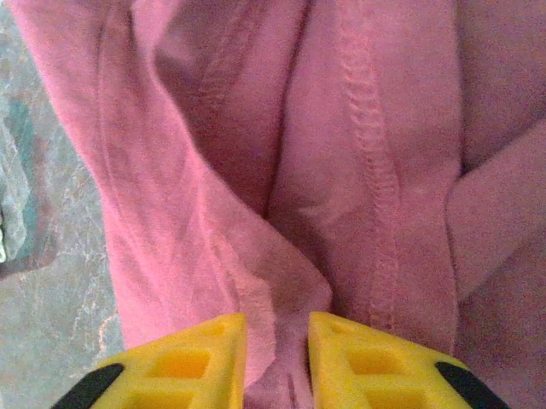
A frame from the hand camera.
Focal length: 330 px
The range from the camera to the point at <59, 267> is 27.7 centimetres.
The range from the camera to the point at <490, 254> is 7.9 centimetres.
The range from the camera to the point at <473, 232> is 7.9 centimetres.
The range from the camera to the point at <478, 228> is 7.9 centimetres.
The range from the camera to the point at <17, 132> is 28.7 centimetres.
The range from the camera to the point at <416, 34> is 8.4 centimetres.
